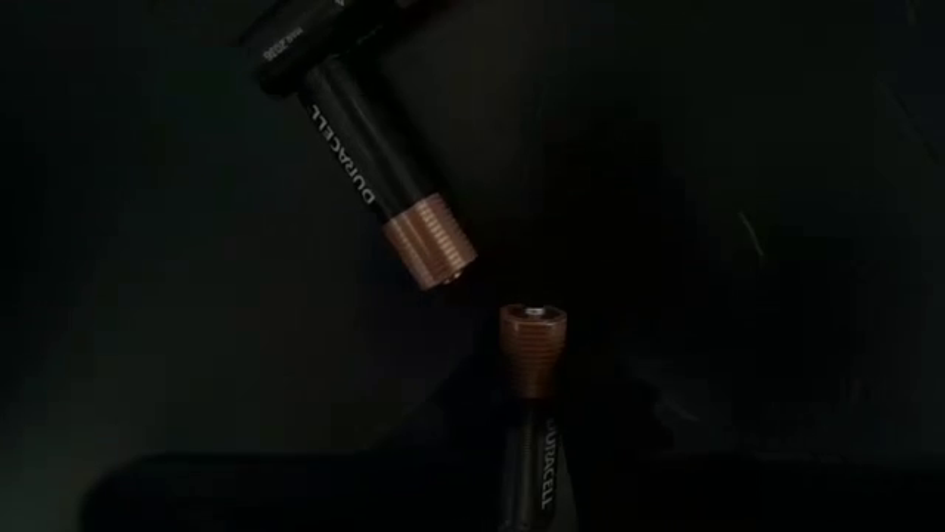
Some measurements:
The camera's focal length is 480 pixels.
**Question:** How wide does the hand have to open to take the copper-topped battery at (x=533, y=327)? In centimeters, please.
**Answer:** 1.2 cm

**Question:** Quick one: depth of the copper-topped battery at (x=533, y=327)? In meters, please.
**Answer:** 0.091 m

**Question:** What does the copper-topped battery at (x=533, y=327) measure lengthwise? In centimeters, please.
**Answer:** 1.8 cm

